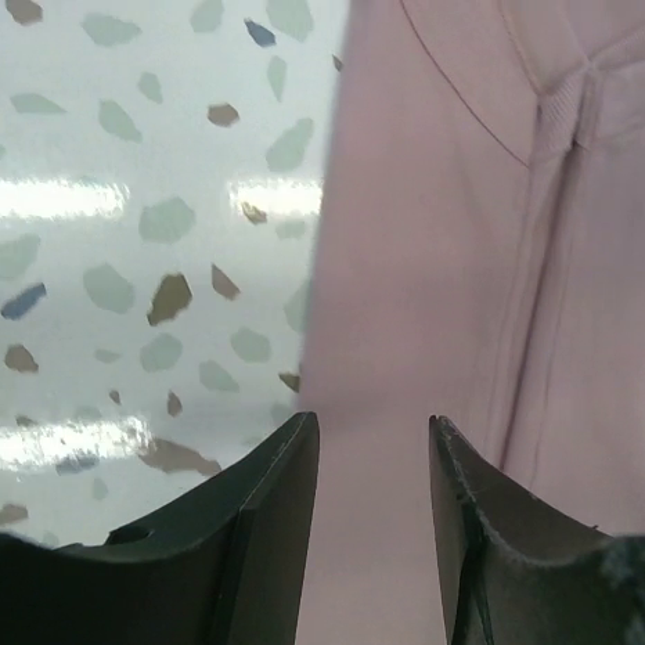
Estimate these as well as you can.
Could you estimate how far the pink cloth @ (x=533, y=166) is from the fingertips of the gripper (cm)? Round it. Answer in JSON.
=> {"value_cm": 14}
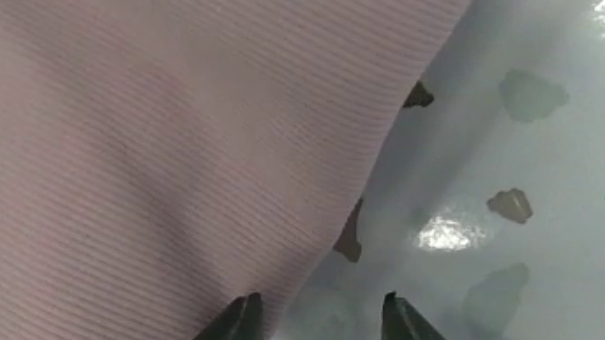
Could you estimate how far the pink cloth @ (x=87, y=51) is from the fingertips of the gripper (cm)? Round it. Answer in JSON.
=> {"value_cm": 7}
